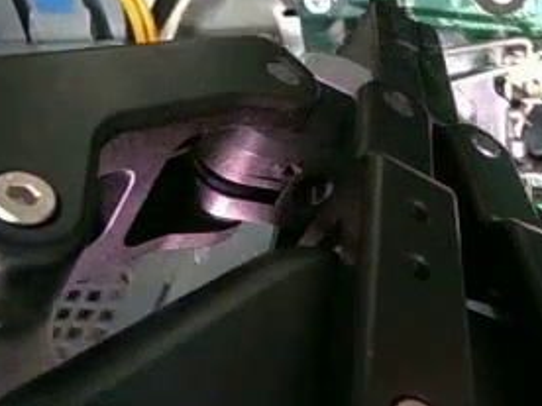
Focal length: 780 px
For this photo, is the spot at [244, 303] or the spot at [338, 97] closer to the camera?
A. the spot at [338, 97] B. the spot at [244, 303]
B
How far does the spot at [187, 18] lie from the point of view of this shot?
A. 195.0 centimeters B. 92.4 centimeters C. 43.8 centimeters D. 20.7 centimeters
D
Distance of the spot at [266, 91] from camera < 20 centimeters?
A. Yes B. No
A
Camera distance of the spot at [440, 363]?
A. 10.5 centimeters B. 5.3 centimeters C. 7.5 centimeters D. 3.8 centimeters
C
